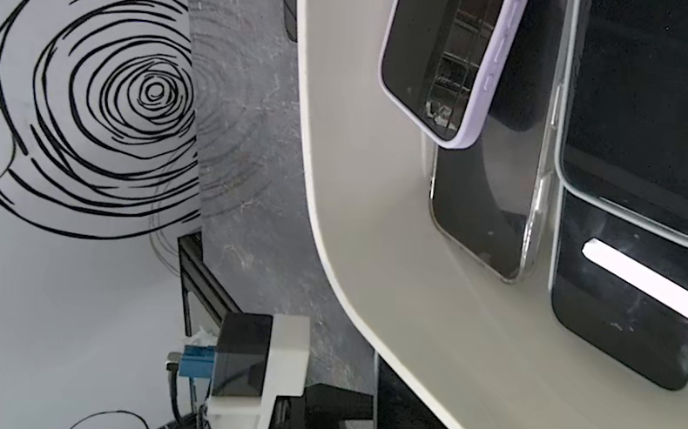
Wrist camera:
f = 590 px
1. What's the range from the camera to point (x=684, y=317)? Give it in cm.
20.1cm
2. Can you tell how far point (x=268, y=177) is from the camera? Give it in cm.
56.5cm
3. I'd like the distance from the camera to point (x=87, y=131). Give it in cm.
72.7cm
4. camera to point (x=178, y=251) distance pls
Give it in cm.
84.7cm
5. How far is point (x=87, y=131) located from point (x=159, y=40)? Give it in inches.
4.7in
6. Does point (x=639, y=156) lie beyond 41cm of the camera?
No
